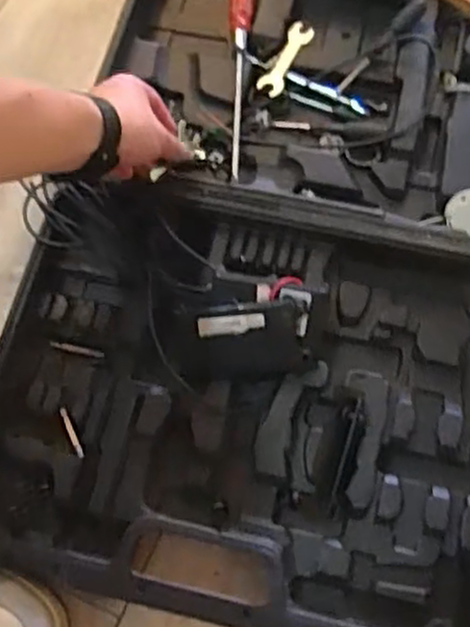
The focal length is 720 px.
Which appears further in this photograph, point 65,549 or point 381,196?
point 381,196

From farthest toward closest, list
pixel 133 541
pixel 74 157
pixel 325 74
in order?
pixel 325 74, pixel 133 541, pixel 74 157

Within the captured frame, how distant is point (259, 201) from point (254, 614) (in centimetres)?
33.1

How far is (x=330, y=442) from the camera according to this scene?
1.945ft

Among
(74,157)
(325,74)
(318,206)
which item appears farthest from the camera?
(325,74)

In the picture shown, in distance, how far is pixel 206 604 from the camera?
1.735 ft

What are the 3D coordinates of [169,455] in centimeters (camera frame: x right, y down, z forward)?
(-5.3, 11.6, 59.7)

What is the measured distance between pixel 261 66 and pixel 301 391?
0.329 metres

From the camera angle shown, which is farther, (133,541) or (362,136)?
(362,136)

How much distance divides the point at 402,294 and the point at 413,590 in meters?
0.242

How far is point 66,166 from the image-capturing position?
1.633 ft

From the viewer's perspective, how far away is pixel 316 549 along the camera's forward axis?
56.4cm

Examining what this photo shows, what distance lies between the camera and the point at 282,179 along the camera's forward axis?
66.3 centimetres

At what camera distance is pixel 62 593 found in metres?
0.582

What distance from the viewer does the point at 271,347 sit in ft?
1.908

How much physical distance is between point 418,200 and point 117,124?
29.5cm

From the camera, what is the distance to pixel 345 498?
56.7 cm

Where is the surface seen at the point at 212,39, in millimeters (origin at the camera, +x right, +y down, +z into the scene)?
(-23, -282, 733)

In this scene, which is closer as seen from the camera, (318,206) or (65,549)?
(65,549)

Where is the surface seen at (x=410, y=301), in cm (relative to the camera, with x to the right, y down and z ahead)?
(15.5, -1.1, 62.5)

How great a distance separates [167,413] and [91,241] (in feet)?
0.542

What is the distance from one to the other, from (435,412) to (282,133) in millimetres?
298

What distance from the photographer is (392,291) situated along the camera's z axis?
0.629 m
